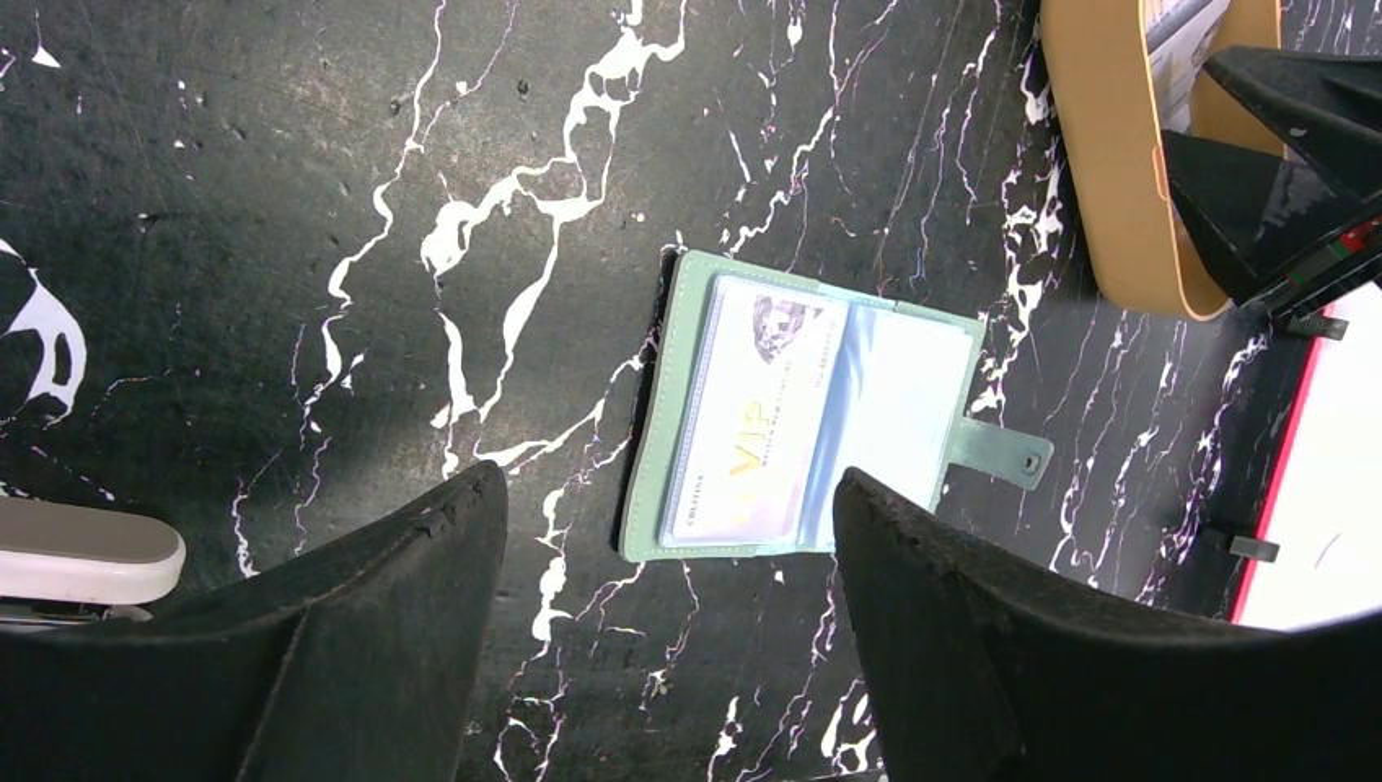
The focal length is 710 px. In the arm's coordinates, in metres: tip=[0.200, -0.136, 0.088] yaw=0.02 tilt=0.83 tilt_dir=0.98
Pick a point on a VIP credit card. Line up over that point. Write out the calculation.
VIP credit card: at (770, 341)
Going straight down, the gripper lands at: (537, 408)
Offset right in the picture ≈ 0.080 m
Offset up in the picture ≈ 0.015 m
Picture right, in the arm's axes = (cos(yaw), sin(yaw)) = (cos(0.02), sin(0.02)) = (1.000, 0.020)
Picture up, in the arm's axes = (-sin(yaw), cos(yaw)) = (-0.020, 1.000)
Move = offset right × picture right + offset up × picture up = 0.080 × (1.000, 0.020) + 0.015 × (-0.020, 1.000) = (0.080, 0.017) m
Goal = tip + move = (0.200, -0.136) + (0.080, 0.017) = (0.280, -0.119) m
Distance to move = √(0.080² + 0.017²) = 0.082 m
Lined up before the move (within 0.02 m)? 0.082 ≥ 0.02, so no
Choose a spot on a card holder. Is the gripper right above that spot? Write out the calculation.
Card holder: at (890, 427)
Going straight down, the gripper lands at: (537, 408)
Offset right in the picture ≈ 0.142 m
Offset up in the picture ≈ -0.024 m
Picture right, in the arm's axes = (cos(yaw), sin(yaw)) = (cos(0.02), sin(0.02)) = (1.000, 0.020)
Picture up, in the arm's axes = (-sin(yaw), cos(yaw)) = (-0.020, 1.000)
Move = offset right × picture right + offset up × picture up = 0.142 × (1.000, 0.020) + (-0.024) × (-0.020, 1.000) = (0.142, -0.021) m
Goal = tip + move = (0.200, -0.136) + (0.142, -0.021) = (0.342, -0.157) m
Distance to move = √(0.142² + (-0.021)²) = 0.144 m
Lined up (within 0.02 m)? 0.144 ≥ 0.02, so no
